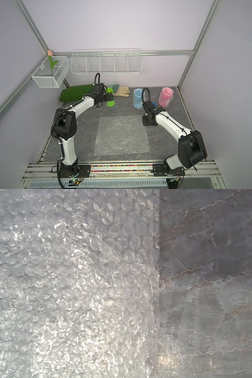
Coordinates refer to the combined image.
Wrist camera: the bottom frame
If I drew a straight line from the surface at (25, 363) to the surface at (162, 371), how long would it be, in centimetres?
About 13 centimetres, straight-line.

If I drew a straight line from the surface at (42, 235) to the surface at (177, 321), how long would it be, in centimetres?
About 13 centimetres, straight-line.

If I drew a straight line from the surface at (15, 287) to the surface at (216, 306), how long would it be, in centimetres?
About 18 centimetres, straight-line.

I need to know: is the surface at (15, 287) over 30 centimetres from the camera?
Nope

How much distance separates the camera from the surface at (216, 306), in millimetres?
Estimated at 165 millimetres.

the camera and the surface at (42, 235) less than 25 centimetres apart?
Yep

